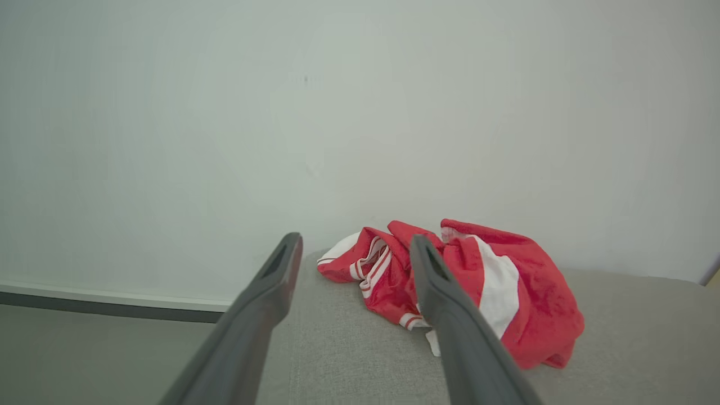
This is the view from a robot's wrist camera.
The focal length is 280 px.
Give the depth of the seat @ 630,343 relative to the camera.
33 cm
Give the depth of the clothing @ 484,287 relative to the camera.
25 cm
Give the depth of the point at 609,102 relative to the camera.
57 cm
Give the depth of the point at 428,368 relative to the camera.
27 cm
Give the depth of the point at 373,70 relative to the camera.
49 cm
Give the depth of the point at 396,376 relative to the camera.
26 cm
